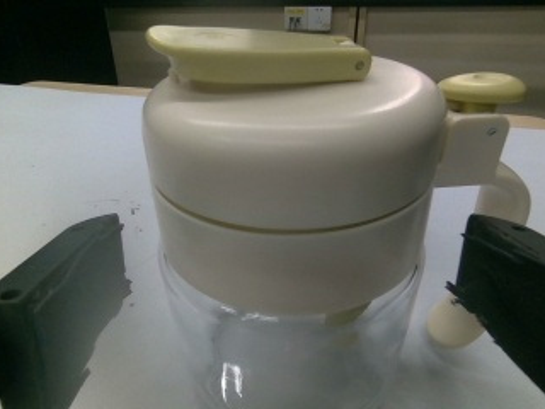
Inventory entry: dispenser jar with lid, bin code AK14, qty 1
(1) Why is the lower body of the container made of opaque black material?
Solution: It isn't black or opaque; the lower body is clear and see-through.
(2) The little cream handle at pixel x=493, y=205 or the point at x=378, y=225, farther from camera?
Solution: The little cream handle at pixel x=493, y=205.
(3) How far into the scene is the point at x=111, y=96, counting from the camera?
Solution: About 46.4 cm.
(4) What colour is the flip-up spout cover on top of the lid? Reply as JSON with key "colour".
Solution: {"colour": "pale yellow"}
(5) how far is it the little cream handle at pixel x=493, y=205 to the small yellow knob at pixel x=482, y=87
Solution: About 3.3 cm.
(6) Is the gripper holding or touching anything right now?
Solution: No, the jaws are open on either side of the container and don't appear to be touching it.
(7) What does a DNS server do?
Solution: Translates domain names into IP addresses.
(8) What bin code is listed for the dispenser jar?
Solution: The dispenser jar's bin code is AK14.
